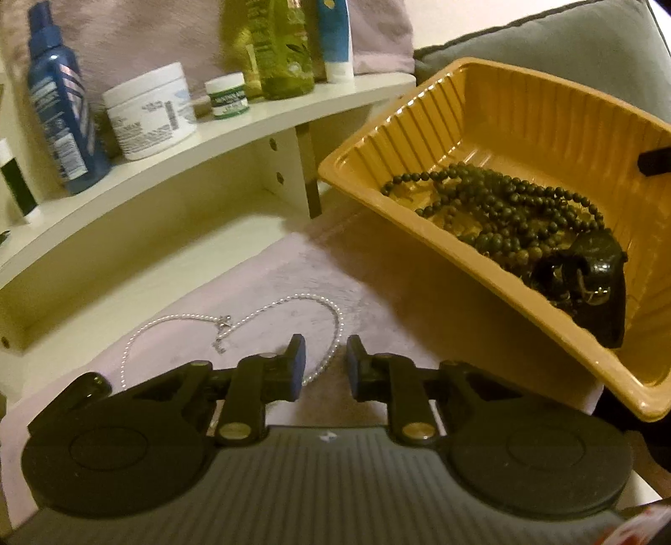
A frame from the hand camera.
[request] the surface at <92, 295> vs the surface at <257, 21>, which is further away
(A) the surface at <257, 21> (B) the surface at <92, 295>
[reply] B
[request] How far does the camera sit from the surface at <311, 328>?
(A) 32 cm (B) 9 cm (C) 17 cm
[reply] C
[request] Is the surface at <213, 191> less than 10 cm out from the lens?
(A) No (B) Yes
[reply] A
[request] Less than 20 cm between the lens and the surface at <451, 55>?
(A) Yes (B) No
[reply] B
